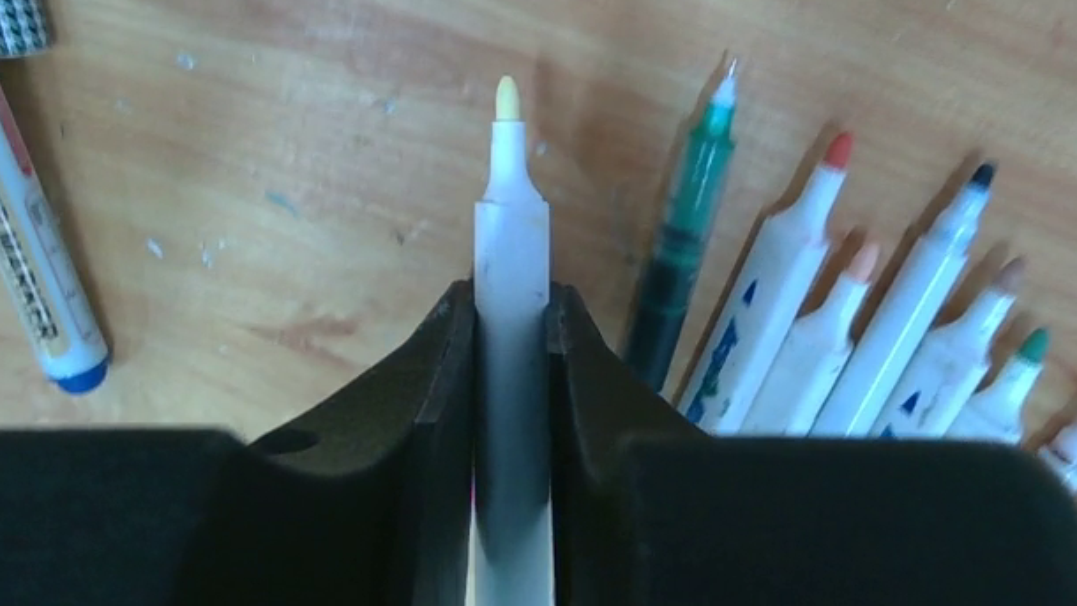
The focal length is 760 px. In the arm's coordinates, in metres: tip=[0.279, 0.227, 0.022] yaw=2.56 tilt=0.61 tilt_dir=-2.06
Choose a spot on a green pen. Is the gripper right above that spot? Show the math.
Green pen: at (696, 184)
Spot straight below the gripper: (519, 297)
Error right in the image ~ 0.033 m
Error up in the image ~ 0.026 m
Image right, in the arm's axes = (cos(yaw), sin(yaw)) = (cos(2.56), sin(2.56)) = (-0.836, 0.549)
Image up, in the arm's axes = (-sin(yaw), cos(yaw)) = (-0.549, -0.836)
Move = error right * image right + error up * image up = 0.033 * (-0.836, 0.549) + 0.026 * (-0.549, -0.836) = (-0.042, -0.004) m
Goal = tip + move = (0.279, 0.227) + (-0.042, -0.004) = (0.237, 0.223) m
Distance to move = sqrt((-0.042)**2 + (-0.004)**2) = 0.042 m
Lined up (within 0.02 m)? 0.042 >= 0.02, so no
